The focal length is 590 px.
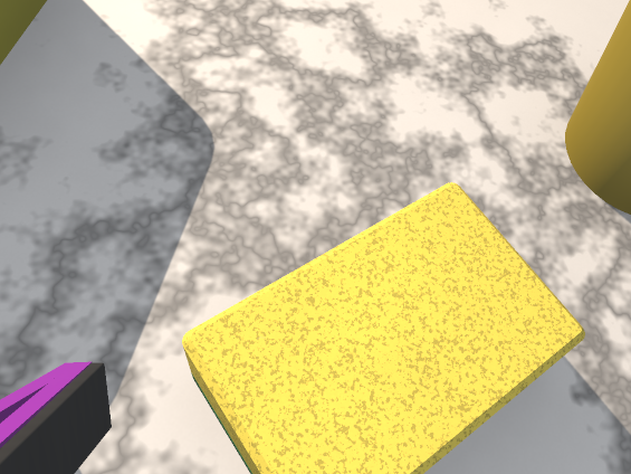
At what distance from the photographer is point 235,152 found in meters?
0.207

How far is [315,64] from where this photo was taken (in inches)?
9.10

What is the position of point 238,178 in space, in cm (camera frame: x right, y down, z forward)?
(-2.6, -2.0, 20.2)

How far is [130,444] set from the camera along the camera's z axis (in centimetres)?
16.0

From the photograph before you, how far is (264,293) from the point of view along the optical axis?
14.9 cm

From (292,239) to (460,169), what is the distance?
7.0cm

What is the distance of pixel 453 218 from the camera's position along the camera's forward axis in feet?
0.543

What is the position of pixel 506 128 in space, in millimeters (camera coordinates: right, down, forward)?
(75, -43, 226)

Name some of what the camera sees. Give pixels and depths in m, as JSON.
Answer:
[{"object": "sponge", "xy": [380, 352], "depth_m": 0.145}]

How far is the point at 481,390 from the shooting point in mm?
142

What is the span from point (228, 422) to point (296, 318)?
28mm

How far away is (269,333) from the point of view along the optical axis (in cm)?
14.5

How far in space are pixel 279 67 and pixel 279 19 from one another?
0.086 feet

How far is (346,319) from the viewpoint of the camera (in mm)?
148
